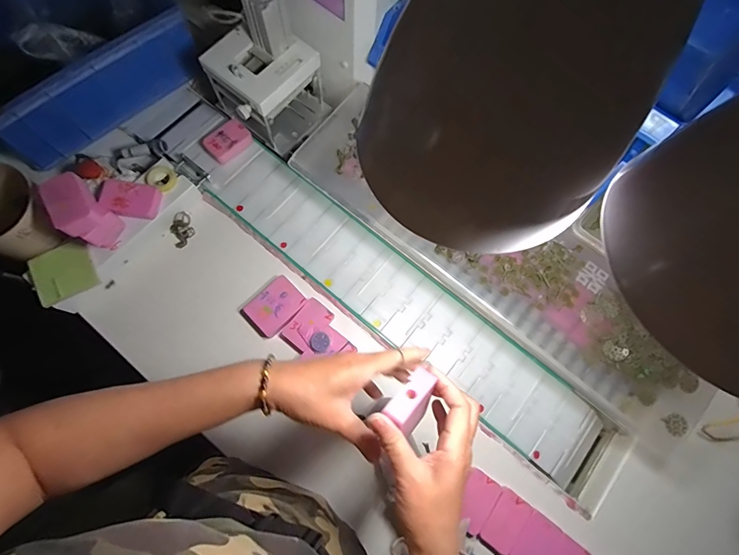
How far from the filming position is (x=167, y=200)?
1.906ft

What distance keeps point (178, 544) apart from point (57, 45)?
0.68 meters

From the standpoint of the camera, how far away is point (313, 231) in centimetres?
61.8

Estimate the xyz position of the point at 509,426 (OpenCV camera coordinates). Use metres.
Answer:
(0.197, 0.209, 0.547)

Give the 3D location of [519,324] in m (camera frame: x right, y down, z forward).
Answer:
(0.231, 0.072, 0.600)

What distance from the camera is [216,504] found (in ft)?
1.33

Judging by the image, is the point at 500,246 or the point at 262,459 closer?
the point at 500,246

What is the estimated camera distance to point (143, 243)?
0.59 meters

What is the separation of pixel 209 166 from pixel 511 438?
62.0 centimetres

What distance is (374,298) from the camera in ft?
1.95

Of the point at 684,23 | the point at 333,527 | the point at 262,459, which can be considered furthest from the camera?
the point at 262,459

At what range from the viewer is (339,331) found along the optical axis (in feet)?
1.88

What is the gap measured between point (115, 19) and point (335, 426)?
708 millimetres

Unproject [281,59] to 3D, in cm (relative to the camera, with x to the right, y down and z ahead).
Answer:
(-12.9, -32.0, 57.3)

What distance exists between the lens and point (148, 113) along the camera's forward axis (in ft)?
2.21

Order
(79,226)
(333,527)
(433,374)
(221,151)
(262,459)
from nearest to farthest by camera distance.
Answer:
(433,374) < (333,527) < (79,226) < (262,459) < (221,151)

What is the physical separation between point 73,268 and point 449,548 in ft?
1.89

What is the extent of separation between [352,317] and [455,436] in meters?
0.29

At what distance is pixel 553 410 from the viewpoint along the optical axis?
55.7 centimetres

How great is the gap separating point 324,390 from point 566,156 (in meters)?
0.26

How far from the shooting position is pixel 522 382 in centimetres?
56.4

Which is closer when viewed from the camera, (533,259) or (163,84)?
(533,259)
